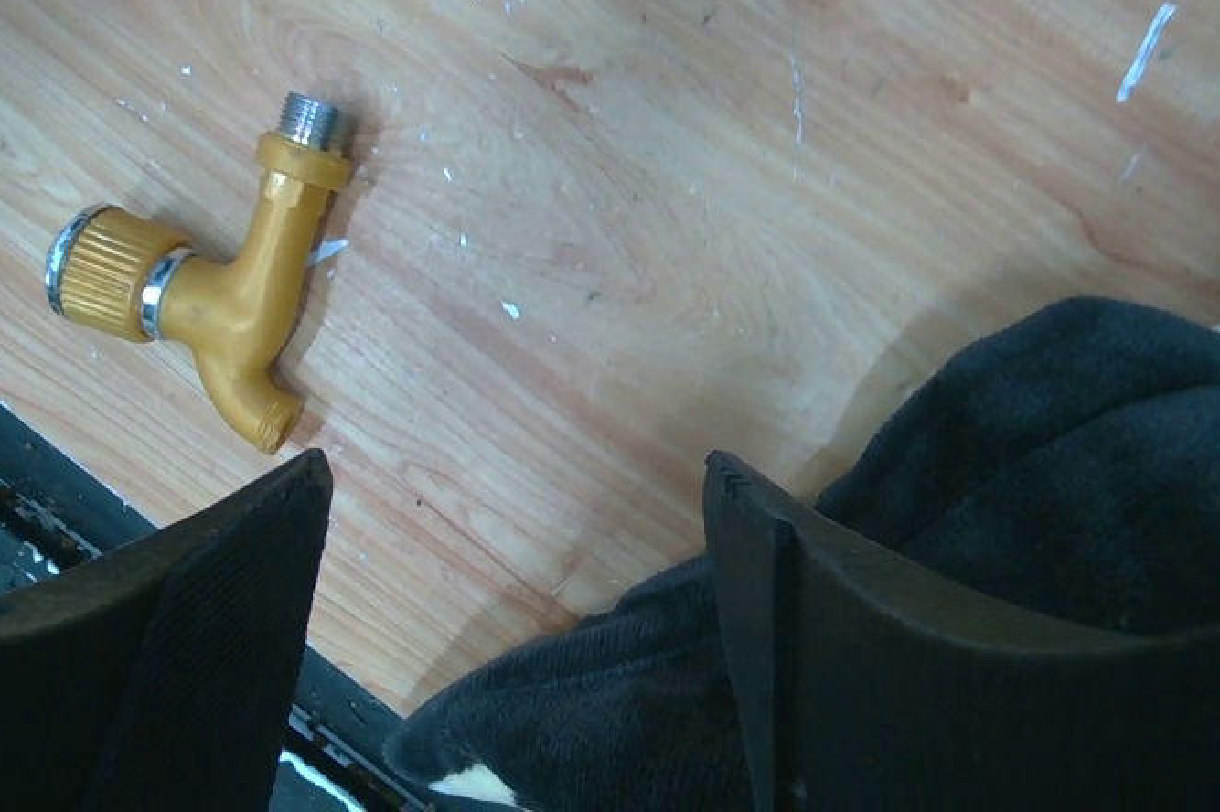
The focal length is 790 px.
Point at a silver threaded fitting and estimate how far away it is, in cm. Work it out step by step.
Location: (313, 121)
Edges: (282, 113), (347, 134)
Apparent size = √((347 − 282)² + (134 − 113)²) = 68 px
Physical size ≈ 1.9 cm
Distance = focal length × physical size ÷ apparent size = 790 × 1.9 ÷ 68 = 22.1 cm
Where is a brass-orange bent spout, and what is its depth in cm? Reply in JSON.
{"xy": [134, 286], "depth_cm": 22.9}
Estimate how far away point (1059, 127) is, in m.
0.214
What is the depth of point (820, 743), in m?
0.086
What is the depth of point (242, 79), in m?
0.253
